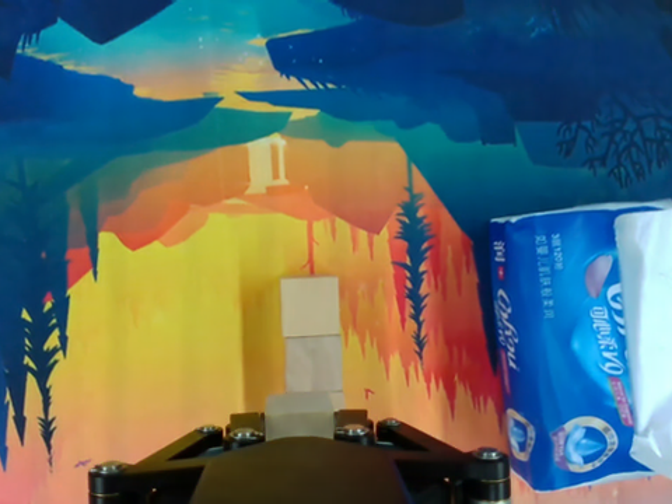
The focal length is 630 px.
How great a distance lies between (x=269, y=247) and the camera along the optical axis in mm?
341

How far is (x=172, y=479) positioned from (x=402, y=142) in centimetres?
25.8

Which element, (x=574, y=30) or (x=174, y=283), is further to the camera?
(x=574, y=30)

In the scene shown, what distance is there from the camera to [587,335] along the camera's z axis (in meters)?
0.32

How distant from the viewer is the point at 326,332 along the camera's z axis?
0.32 m

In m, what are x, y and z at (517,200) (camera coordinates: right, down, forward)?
(0.101, -0.028, 0.359)

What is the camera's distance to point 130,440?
33.4cm

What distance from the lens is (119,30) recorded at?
32.7 centimetres

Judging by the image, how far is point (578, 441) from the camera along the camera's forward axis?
0.31 m

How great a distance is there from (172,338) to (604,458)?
226 millimetres

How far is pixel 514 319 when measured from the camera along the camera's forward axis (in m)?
0.33

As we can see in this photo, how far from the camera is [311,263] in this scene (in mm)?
345

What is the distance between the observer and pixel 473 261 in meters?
0.36

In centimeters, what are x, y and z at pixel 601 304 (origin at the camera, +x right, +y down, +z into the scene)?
(12.9, 2.6, 31.6)

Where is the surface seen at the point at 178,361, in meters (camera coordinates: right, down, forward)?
(-0.085, 0.059, 0.336)

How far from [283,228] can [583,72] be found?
0.19 metres

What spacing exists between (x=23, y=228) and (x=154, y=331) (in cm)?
8.6

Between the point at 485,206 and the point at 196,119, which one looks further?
the point at 485,206

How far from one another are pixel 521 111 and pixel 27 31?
0.27 m

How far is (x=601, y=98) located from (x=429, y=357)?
0.17 m

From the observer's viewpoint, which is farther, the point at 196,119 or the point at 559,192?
the point at 559,192
